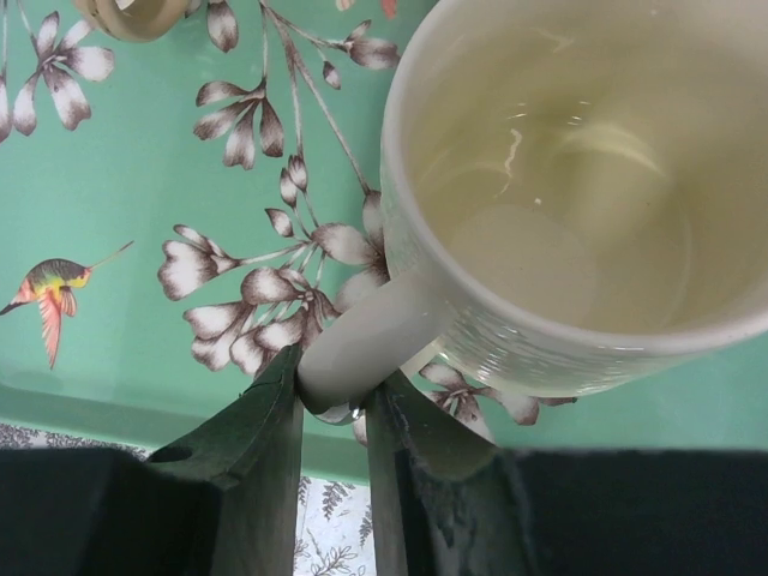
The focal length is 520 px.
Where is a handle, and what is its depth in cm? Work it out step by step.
Pixel: (394, 323)
Edges: (306, 407), (429, 286)
Size in the image = √((429 - 306)² + (407 - 286)²) = 173 px
Actual size ≈ 4.0 cm
Distance from the camera = focal length · actual size / size in the image = 520 · 4.0 / 173 = 12.0 cm
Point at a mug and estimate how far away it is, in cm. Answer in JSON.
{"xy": [432, 312], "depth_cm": 11.0}
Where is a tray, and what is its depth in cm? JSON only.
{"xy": [90, 189], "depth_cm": 23.3}
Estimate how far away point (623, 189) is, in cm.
17.3
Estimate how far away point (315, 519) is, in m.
0.226
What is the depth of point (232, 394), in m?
0.225
